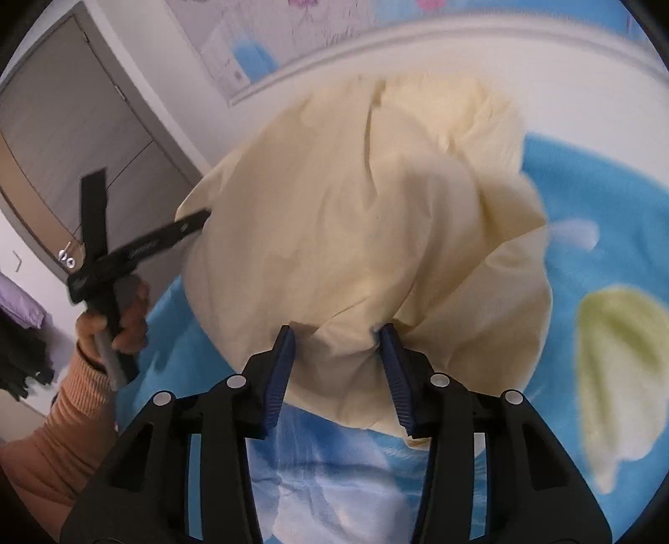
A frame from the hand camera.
Camera distance of the point at (308, 63)?
0.254 m
Please tell me whether the point at (362, 181) or the point at (207, 104) is farther from the camera.
The point at (207, 104)
Give me the depth of the point at (347, 237).
0.109 m
Say how far the point at (362, 181) is from the point at (347, 237).
0.028 m
